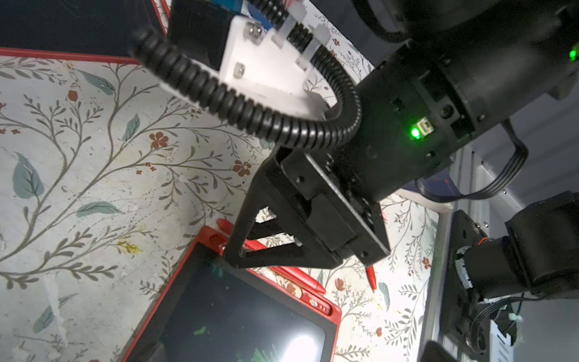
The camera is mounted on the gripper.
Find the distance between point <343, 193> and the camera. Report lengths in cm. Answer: 13 centimetres
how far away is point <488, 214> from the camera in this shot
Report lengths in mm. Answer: 481 millimetres
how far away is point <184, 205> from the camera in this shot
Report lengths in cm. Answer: 23 centimetres
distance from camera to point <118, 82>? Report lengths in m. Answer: 0.25 metres
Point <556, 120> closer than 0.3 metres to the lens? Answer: no
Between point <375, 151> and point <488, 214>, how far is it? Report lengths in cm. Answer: 47 centimetres
